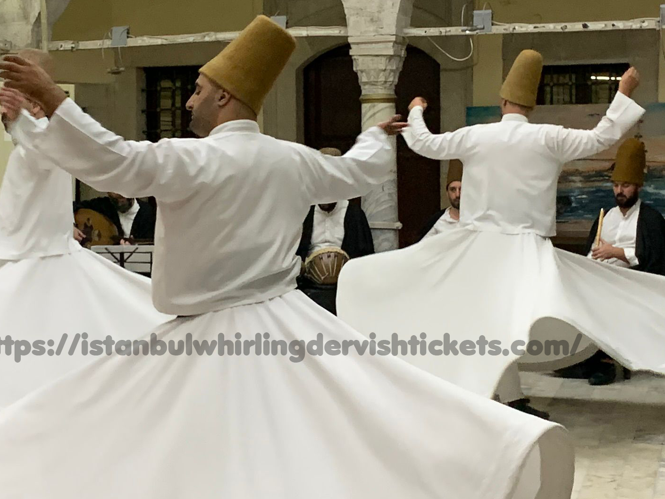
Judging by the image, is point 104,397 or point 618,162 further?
point 618,162

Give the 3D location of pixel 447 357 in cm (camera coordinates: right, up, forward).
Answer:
(54, -51, 540)

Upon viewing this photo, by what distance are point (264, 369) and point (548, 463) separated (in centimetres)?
76

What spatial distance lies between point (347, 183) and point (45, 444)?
1.16 m

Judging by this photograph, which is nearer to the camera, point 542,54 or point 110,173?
point 110,173

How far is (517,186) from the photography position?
5767 mm

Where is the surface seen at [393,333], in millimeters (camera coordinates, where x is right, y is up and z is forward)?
(301, -415, 5637)

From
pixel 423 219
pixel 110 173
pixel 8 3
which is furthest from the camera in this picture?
pixel 423 219

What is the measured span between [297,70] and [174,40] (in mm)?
2568

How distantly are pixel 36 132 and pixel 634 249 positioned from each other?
568 centimetres

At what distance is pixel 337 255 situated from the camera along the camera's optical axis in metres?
8.48

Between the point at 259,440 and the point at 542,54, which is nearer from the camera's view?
the point at 259,440

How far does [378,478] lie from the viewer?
2811 mm

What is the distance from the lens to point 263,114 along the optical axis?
11847 millimetres

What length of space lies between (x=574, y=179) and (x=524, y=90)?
493 cm

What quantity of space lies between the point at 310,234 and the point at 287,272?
7.45m

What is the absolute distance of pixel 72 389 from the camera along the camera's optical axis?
2958 mm

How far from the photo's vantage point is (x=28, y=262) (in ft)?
16.6

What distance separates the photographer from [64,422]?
2915 millimetres

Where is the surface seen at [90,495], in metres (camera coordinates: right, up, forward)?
(-0.61, -0.62, 2.84)

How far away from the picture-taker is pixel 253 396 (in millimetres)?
2896

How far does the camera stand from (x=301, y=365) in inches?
116

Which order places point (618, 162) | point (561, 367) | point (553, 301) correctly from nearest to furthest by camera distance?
point (553, 301), point (561, 367), point (618, 162)
